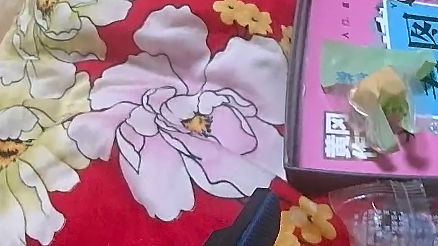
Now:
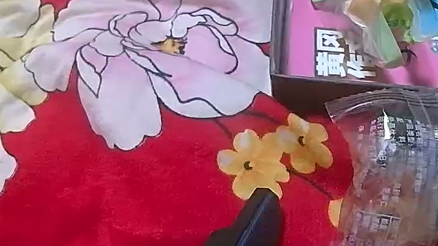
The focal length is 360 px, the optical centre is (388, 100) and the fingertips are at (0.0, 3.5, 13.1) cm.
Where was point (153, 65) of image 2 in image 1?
[185, 148]
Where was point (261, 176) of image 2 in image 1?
out of view
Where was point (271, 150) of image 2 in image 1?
[285, 225]
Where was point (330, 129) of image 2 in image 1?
[334, 211]
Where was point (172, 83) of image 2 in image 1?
[202, 165]
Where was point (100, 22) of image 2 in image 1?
[134, 96]
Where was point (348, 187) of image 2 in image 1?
out of view
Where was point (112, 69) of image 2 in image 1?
[150, 149]
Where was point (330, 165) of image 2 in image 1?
[334, 237]
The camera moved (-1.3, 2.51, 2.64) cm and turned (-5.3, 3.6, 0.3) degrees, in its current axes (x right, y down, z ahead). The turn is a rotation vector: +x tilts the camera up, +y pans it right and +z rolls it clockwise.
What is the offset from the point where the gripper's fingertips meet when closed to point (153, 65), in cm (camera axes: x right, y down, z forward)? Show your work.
Match in image 1: (185, 148)
Lens distortion: too large to triangulate
Estimated depth ≈ 12.9 cm
Right of the camera ≈ -10.0 cm
Down from the camera ≈ -1.5 cm
From the fingertips = (right, down, depth) - fingertips = (-10.0, -1.5, 12.9) - (0.0, 3.5, 13.1) = (-10.0, -5.0, -0.2) cm
Between the fingers? no
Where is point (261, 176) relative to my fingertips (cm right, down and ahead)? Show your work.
Match in image 1: out of view, so can't triangulate
Estimated depth ≈ 12.7 cm
Right of the camera ≈ -4.8 cm
Down from the camera ≈ 2.8 cm
From the fingertips = (right, down, depth) - fingertips = (-4.8, 2.8, 12.7) - (0.0, 3.5, 13.1) = (-4.8, -0.7, -0.4) cm
Between the fingers? maybe
